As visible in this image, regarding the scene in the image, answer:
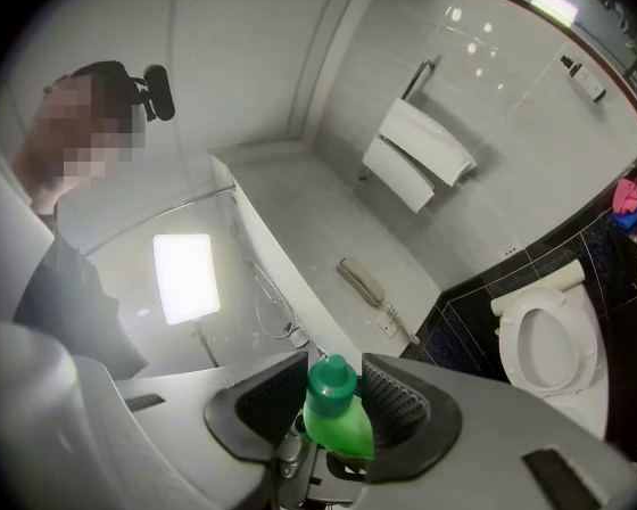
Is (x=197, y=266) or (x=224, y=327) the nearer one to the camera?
(x=197, y=266)

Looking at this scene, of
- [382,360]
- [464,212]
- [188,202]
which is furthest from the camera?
[188,202]

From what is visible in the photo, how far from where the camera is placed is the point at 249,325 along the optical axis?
97.6 cm

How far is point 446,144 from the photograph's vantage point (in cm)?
43.4

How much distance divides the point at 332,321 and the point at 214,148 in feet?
3.216

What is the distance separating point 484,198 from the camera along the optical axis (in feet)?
1.519

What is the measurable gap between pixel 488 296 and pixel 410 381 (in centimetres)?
90.1

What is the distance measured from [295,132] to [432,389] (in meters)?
1.255

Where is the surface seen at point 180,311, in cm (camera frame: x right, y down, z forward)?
(-63.2, 24.4, 65.5)

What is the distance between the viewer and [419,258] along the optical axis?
806mm

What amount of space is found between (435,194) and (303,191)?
2.038 feet

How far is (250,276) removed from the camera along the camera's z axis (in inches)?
43.80

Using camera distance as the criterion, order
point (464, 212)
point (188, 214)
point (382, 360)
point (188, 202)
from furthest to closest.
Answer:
point (188, 214) → point (188, 202) → point (464, 212) → point (382, 360)

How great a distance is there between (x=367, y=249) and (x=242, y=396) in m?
0.763

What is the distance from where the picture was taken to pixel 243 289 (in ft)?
3.486

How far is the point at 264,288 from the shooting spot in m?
1.055

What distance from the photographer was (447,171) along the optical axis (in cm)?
46.6

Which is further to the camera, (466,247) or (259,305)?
(259,305)

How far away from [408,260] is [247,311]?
98.5 cm

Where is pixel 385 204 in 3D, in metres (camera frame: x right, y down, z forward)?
(0.346, -0.271, 0.845)

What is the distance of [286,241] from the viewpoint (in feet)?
2.204

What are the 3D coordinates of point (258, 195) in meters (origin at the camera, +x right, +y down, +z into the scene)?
(-0.277, -0.274, 0.760)

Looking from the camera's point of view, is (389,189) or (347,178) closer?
(389,189)
